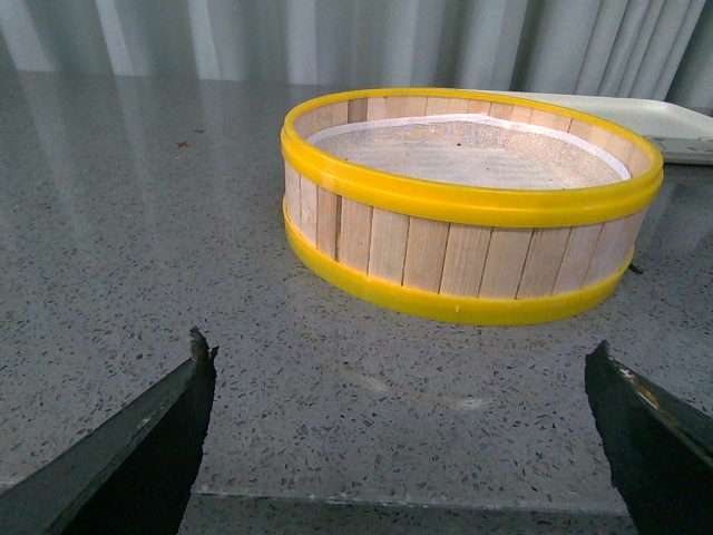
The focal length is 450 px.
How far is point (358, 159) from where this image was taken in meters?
0.323

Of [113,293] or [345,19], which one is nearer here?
[113,293]

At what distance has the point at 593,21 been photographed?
661 mm

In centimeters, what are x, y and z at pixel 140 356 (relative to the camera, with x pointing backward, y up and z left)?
(-18.5, -3.4, 9.0)

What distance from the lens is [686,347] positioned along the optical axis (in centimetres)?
20.6

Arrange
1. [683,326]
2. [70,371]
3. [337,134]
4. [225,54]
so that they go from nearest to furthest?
[70,371]
[683,326]
[337,134]
[225,54]

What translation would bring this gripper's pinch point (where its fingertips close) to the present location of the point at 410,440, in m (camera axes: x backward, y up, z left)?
(-0.055, -0.037, -0.010)

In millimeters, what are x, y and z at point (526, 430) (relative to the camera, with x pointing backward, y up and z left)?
(-161, -57, -62)

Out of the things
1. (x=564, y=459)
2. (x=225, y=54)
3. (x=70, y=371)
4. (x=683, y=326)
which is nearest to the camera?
(x=564, y=459)

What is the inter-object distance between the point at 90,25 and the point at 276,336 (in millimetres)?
753

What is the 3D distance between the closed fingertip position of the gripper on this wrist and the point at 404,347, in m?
0.098

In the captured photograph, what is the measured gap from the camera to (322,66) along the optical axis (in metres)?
0.720

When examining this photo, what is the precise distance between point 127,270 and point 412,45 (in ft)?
1.980

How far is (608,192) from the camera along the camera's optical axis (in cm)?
19.0

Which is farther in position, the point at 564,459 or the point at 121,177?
the point at 121,177

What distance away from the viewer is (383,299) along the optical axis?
21.8 cm

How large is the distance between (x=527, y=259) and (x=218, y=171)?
10.81 inches

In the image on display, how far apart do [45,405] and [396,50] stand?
0.697 meters

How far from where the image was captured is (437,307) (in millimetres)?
210

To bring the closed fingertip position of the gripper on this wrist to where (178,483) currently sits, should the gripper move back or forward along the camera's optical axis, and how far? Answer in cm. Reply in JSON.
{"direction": "back", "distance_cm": 1.9}

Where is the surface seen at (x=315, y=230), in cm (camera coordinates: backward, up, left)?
(-23.2, 2.3, 2.1)

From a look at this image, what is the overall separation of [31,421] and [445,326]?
0.554 ft

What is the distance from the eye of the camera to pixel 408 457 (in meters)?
0.150

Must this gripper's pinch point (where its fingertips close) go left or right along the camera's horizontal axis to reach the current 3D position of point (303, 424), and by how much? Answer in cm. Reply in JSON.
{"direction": "left", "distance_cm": 2.8}

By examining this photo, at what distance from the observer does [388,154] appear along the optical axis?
13.35 inches

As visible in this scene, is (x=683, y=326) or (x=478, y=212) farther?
(x=683, y=326)

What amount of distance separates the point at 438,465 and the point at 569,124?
0.284 metres
